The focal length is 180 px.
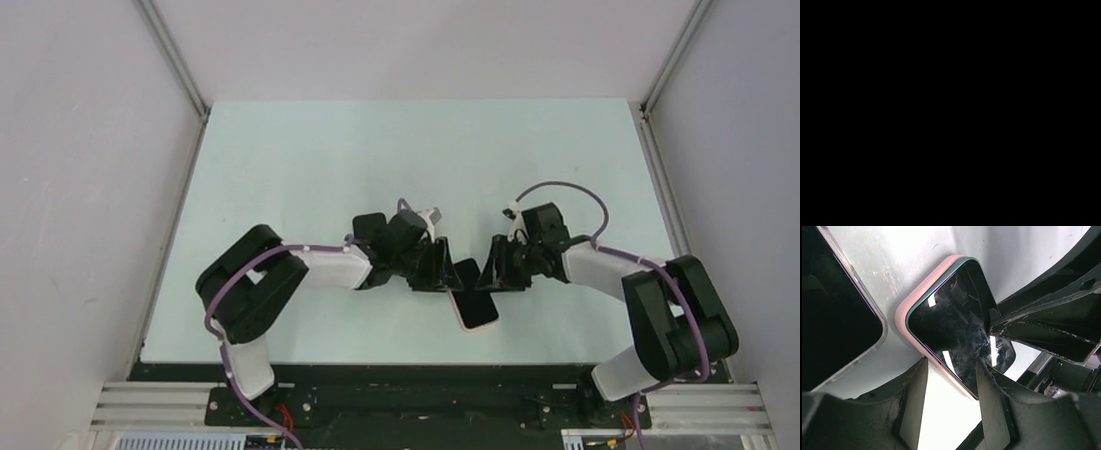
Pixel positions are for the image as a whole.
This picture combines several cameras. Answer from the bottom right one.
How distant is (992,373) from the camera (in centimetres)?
10.4

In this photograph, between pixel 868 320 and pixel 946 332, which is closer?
pixel 868 320

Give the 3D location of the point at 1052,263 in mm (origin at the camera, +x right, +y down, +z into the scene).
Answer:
(140, -108, 255)

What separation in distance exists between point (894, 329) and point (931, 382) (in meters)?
0.065

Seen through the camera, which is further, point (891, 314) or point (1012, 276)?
point (1012, 276)

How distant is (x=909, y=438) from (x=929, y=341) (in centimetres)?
6.5

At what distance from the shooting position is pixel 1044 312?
0.140 meters

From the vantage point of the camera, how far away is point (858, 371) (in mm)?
119

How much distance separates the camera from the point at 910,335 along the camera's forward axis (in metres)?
0.123

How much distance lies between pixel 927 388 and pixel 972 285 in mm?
98

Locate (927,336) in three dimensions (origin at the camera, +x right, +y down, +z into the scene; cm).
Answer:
(-1.8, -0.2, 13.1)

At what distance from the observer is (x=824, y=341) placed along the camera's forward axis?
0.304 ft

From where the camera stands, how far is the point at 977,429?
10.41 inches

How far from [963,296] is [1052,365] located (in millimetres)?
313

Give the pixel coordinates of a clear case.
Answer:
[834, 319]

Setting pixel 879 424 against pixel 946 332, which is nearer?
pixel 879 424

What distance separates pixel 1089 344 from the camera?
0.447 feet

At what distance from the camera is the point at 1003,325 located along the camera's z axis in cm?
15.7

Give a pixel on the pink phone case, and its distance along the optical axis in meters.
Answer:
(911, 296), 0.123 meters
